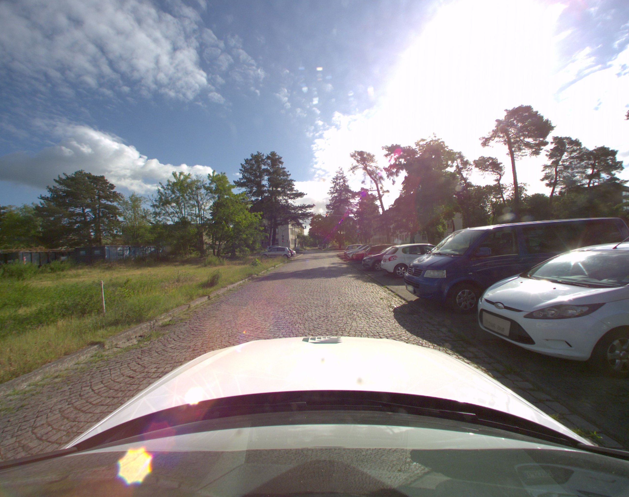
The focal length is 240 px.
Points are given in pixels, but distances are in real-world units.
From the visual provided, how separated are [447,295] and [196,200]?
94.6ft

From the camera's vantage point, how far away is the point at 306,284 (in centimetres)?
900

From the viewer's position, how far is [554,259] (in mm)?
4076

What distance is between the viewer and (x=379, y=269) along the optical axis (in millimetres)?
13459

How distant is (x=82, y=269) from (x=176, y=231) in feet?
36.2

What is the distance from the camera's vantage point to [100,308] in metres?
5.57

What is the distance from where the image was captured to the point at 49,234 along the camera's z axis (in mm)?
43998

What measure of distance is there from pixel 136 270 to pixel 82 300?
13654 mm

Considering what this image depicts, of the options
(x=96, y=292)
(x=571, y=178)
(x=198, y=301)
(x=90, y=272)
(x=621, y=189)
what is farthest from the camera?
(x=571, y=178)

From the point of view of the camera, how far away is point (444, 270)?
16.9ft

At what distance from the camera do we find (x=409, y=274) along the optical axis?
6.21 meters

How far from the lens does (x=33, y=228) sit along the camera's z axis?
170ft

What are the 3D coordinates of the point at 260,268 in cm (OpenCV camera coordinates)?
(-344, 124, 1509)

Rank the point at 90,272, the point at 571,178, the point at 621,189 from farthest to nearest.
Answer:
the point at 571,178
the point at 621,189
the point at 90,272

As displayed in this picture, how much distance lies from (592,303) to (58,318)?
8.61 m

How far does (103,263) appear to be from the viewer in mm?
18601

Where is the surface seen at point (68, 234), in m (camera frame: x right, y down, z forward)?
(-46.11, -2.65, 45.15)

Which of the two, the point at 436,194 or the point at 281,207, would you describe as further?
the point at 281,207

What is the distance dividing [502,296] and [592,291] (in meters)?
0.90

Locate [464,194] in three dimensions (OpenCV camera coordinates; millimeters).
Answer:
(38404, -13596, 59628)

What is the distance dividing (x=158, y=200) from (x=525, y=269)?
28589mm

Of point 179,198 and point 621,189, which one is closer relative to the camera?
point 179,198
